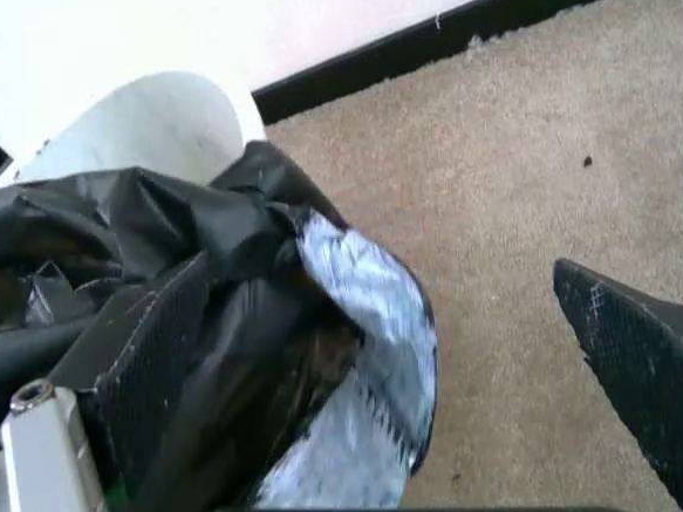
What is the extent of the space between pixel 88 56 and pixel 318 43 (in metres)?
0.357

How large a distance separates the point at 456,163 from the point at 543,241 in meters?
0.131

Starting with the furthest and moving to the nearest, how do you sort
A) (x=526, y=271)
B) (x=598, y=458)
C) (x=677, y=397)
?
1. (x=526, y=271)
2. (x=598, y=458)
3. (x=677, y=397)

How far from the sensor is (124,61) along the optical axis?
58.5 cm

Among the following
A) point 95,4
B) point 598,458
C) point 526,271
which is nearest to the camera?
point 598,458

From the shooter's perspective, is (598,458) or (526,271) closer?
(598,458)

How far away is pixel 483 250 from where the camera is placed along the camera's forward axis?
42.3 cm

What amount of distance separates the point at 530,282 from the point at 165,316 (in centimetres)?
38.1

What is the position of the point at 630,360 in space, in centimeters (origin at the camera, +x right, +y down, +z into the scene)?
(6.6, 1.8, 8.7)

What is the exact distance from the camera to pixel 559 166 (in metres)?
0.432

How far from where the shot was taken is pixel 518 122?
18.78 inches

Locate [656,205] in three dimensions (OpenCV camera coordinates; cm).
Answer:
(31.3, -3.8, 37.8)

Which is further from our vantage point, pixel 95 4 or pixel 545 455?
pixel 95 4

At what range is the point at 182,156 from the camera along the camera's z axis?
30.5cm

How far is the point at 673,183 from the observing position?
381 mm

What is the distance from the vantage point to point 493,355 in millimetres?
372

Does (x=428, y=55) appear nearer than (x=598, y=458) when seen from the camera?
No

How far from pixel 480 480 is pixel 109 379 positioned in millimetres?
335

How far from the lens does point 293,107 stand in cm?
62.8

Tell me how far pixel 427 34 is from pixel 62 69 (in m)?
0.568

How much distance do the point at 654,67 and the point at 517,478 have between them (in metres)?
0.393

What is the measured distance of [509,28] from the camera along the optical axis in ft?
1.759

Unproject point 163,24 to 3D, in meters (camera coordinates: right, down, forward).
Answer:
(-0.260, -0.254, 0.545)
